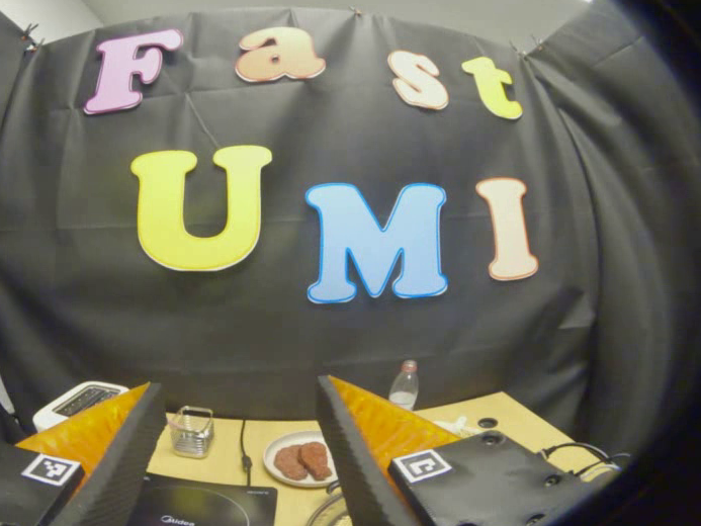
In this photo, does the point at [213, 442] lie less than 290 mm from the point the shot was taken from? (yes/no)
no
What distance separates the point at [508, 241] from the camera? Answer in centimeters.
88.1 cm
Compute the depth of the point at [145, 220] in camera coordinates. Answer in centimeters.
64.3 cm
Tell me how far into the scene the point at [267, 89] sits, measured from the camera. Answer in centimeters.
72.9 cm
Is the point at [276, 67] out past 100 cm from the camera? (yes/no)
no
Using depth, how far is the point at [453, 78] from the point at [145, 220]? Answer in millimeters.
1058 mm
